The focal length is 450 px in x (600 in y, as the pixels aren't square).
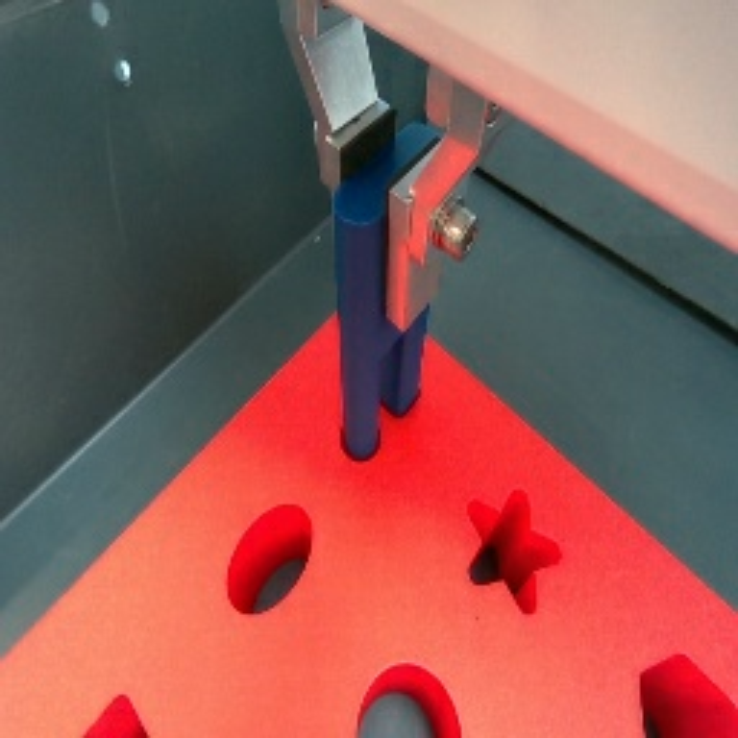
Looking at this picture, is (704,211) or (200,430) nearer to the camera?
(704,211)

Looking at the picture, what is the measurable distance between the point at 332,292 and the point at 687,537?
0.229 m

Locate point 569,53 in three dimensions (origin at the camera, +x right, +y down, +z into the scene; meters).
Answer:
(0.031, -0.035, 0.065)

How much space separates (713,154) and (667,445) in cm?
24.4

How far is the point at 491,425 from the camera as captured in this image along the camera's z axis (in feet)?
0.665

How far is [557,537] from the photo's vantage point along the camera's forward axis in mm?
179

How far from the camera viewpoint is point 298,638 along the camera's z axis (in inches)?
6.31

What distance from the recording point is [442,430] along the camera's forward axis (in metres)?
0.201

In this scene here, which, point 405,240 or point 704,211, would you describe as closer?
point 704,211

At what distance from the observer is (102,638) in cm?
15.9

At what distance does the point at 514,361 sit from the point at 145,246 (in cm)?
22.2

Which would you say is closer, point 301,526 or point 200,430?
point 301,526

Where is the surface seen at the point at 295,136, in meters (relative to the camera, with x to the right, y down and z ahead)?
(-0.043, -0.114, 0.294)

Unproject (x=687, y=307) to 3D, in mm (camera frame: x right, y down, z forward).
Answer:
(224, -32, 305)

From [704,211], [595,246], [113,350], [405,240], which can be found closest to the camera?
[704,211]

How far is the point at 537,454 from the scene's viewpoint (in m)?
0.197

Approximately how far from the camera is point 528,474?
192 millimetres

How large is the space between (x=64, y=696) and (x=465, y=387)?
0.586 ft

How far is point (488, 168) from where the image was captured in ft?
1.190

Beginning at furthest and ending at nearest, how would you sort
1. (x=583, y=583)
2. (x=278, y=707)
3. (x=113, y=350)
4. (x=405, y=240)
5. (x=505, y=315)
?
(x=505, y=315)
(x=113, y=350)
(x=583, y=583)
(x=278, y=707)
(x=405, y=240)

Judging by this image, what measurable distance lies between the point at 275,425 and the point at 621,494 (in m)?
0.187

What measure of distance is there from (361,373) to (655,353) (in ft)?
0.754

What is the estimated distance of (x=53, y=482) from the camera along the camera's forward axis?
0.239 meters
